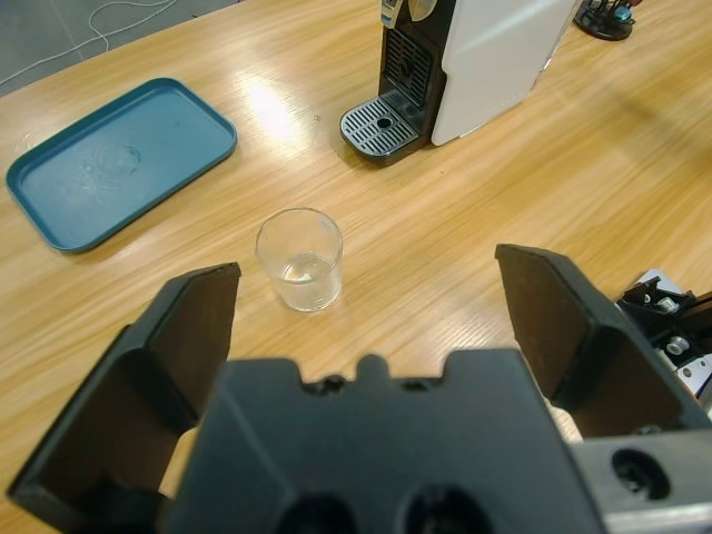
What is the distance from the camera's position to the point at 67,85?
0.438 m

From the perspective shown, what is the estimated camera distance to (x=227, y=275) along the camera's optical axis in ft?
0.361

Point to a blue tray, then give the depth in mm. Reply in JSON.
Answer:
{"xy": [117, 161], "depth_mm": 393}

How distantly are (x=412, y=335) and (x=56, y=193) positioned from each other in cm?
43.5

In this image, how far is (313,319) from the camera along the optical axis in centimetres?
33.5

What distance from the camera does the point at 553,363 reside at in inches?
3.36

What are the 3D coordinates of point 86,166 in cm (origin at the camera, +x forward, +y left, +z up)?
(38.9, 33.1, 14.6)

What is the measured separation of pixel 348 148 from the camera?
0.423m

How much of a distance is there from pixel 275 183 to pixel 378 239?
0.144m

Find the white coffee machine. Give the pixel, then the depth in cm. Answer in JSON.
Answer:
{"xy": [478, 57], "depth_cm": 33.3}

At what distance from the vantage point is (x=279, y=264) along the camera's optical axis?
34.0 centimetres

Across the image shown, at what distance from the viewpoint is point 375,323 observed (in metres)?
0.337

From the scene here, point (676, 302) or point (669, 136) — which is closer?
point (676, 302)

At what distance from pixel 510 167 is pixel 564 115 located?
0.451 feet

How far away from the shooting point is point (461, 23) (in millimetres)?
284

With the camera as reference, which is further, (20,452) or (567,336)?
(20,452)

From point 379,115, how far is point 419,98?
6.1 centimetres

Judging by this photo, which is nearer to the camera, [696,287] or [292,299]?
[292,299]

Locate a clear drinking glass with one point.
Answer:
(298, 259)

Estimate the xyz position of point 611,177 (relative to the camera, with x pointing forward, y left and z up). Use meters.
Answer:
(0.425, -0.321, 0.144)
